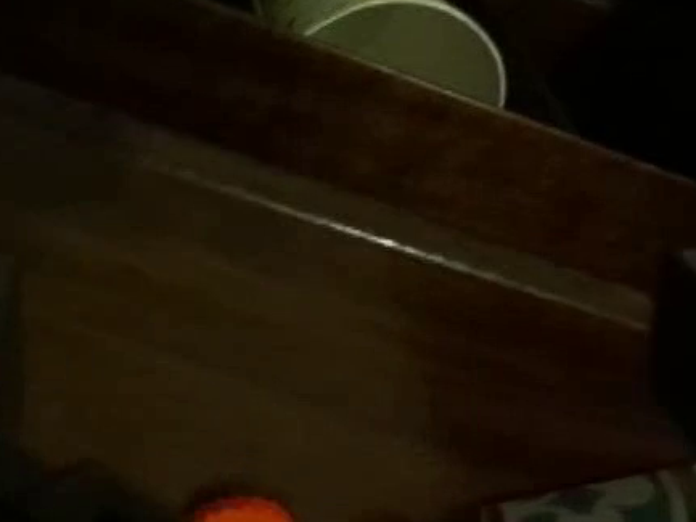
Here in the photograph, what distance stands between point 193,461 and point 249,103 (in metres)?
0.128

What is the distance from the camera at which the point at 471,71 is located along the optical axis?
0.416m

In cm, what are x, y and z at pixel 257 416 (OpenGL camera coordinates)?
(-2.3, -3.9, -30.5)

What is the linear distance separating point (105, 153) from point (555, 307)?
0.116 metres

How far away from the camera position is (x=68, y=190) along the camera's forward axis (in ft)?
0.832

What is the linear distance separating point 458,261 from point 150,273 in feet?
0.236

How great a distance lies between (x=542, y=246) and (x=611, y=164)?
0.127 feet

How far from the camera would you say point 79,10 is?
35.4 cm

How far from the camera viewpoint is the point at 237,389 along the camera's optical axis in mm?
298

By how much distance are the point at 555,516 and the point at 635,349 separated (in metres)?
0.052

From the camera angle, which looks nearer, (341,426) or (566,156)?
(341,426)

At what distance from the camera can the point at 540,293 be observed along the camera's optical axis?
29.5cm

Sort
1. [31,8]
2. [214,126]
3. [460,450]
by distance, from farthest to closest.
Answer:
[214,126] > [31,8] > [460,450]

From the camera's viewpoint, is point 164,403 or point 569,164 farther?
point 569,164

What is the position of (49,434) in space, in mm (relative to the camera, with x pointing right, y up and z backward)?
(-76, -45, -298)

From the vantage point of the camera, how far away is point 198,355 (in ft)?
0.951

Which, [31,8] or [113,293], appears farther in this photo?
[31,8]

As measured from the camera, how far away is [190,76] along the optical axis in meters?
0.376

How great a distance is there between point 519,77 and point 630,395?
0.225 metres

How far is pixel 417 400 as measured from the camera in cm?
31.0

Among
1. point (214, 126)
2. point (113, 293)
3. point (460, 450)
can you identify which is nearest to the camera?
point (113, 293)

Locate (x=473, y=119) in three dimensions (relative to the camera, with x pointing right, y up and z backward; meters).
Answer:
(0.041, 0.047, -0.404)

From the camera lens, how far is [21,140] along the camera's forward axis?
24.3 centimetres
